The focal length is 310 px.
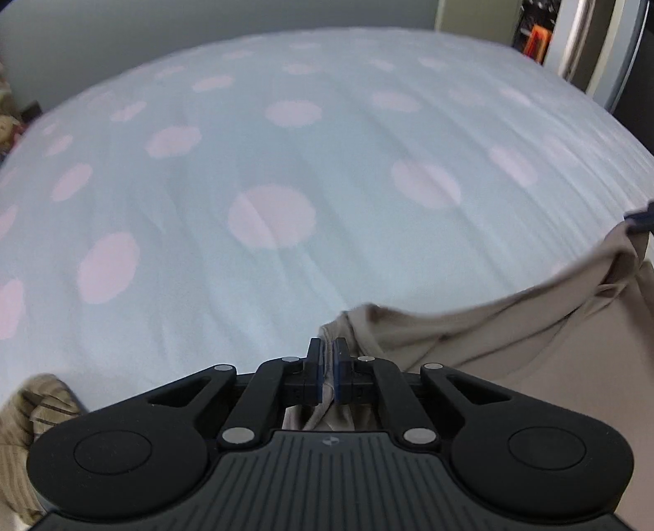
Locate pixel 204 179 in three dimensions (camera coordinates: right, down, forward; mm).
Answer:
(-108, -77, 252)

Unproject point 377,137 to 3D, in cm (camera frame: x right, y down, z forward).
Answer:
(5.2, -13.1, 29.6)

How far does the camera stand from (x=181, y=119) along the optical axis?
32.2 centimetres

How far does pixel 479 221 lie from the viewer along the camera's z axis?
0.768ft

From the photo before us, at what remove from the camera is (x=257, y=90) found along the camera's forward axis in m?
0.364

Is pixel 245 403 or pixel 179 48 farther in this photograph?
pixel 179 48

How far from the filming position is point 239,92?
360 millimetres

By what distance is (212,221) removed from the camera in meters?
0.223

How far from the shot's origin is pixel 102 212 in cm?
23.2

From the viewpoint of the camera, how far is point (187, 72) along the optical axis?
1.430ft

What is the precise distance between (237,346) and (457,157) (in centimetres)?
27.0

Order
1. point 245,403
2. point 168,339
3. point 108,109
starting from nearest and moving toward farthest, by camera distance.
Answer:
point 245,403 < point 168,339 < point 108,109

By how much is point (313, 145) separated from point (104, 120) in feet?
1.173

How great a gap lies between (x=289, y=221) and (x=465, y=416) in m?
0.186

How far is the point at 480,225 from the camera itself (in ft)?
0.758

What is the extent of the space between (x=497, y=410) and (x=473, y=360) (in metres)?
0.113

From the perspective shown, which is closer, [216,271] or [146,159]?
[216,271]

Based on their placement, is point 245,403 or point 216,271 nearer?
point 245,403

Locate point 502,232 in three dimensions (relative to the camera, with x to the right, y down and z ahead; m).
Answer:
(0.146, -0.028, 0.228)

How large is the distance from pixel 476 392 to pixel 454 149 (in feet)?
0.932

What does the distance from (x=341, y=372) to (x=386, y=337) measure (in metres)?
0.068

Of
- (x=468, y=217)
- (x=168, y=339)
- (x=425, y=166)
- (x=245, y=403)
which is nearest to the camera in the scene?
(x=245, y=403)

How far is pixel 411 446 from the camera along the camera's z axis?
0.184ft
